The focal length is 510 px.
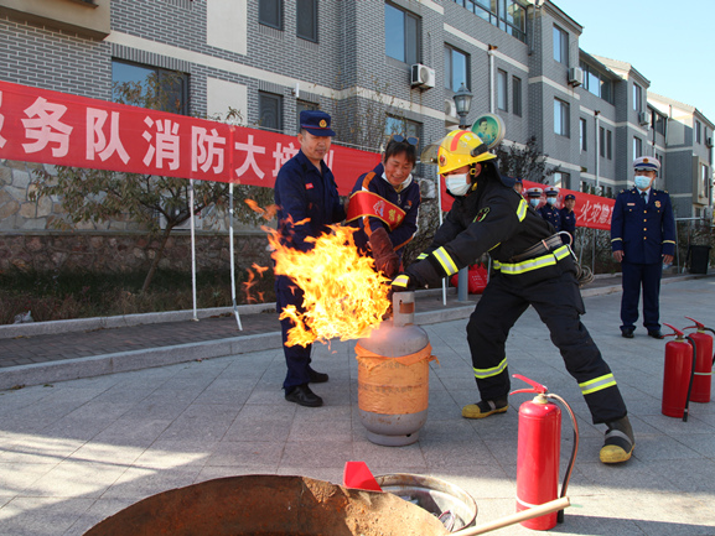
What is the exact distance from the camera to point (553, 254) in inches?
138

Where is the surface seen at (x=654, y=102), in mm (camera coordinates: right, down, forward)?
(24915, -13919, 42630)

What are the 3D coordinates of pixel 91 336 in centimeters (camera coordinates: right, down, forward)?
(-344, 88, 653)

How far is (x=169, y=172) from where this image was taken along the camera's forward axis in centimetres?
704

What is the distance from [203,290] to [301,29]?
343 inches

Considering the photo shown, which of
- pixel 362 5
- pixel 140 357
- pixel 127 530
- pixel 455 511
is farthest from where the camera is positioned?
pixel 362 5

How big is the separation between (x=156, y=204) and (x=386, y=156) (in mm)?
5670

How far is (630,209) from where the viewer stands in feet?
24.0

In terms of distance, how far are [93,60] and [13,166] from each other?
8.68 ft

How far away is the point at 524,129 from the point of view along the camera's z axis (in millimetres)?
23405

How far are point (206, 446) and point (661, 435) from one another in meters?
3.28

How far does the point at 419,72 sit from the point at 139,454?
589 inches

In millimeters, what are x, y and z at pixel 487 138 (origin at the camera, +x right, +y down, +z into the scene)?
(1103, -1104, 4309)

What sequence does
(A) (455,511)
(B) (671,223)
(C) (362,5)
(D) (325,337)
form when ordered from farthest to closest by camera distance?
1. (C) (362,5)
2. (B) (671,223)
3. (D) (325,337)
4. (A) (455,511)

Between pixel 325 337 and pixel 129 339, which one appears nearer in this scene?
pixel 325 337

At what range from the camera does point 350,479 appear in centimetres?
200

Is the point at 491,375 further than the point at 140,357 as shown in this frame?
No

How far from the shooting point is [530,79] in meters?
23.5

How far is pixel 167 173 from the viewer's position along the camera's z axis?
7.02m

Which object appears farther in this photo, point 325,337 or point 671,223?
point 671,223

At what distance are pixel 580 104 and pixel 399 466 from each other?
1123 inches

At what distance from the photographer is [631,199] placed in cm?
731

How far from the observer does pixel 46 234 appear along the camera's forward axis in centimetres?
914
